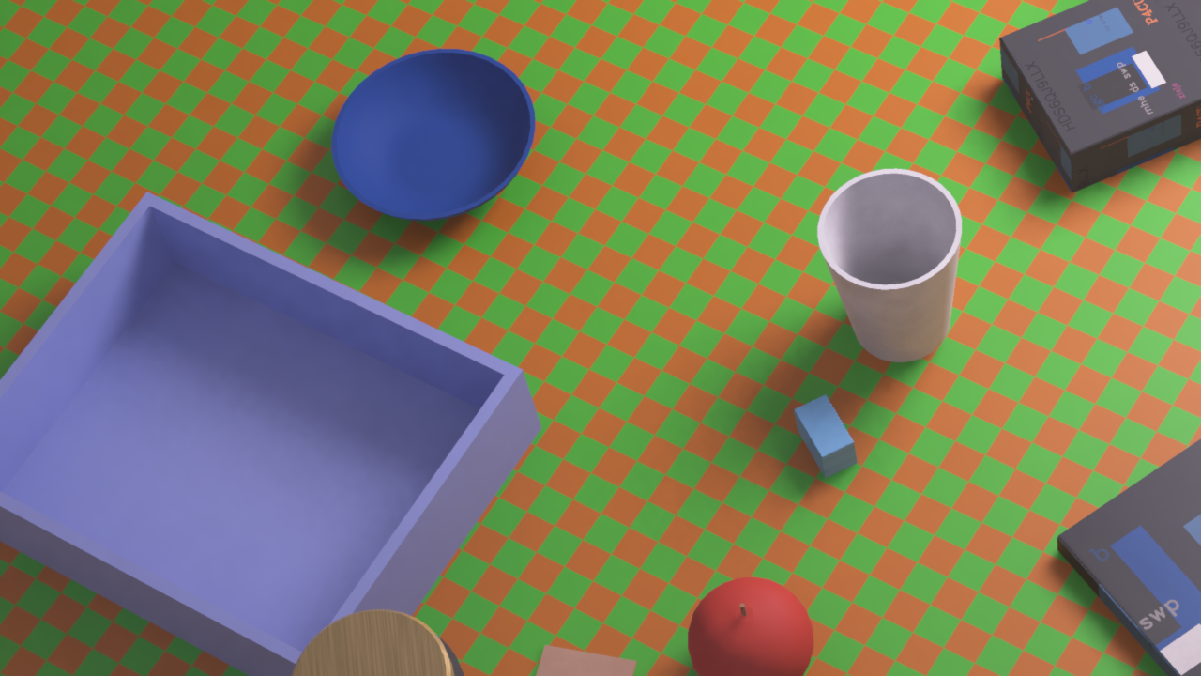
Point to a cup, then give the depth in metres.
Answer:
(893, 249), 1.791 metres

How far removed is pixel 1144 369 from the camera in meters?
1.76

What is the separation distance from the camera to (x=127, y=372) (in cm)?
185.9

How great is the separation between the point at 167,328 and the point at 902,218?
439mm

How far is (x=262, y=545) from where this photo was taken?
178.5 centimetres

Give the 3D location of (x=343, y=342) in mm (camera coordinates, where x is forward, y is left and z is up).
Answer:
(1846, 149, -2)

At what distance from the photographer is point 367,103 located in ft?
6.28

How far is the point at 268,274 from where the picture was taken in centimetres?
182.5

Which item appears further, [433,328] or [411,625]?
[433,328]

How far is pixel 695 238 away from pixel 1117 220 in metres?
0.24

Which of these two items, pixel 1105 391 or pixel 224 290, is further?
pixel 224 290

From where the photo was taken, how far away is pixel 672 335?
5.973 feet

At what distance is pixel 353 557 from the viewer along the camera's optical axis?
1772mm

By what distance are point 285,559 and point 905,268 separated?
38.6cm

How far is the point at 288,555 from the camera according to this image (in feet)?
5.84

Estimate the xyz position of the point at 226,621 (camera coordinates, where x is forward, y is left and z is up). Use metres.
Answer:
(1.693, 0.199, -0.150)

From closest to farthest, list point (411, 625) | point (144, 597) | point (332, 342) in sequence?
point (411, 625), point (144, 597), point (332, 342)

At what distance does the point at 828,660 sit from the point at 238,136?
51.2cm
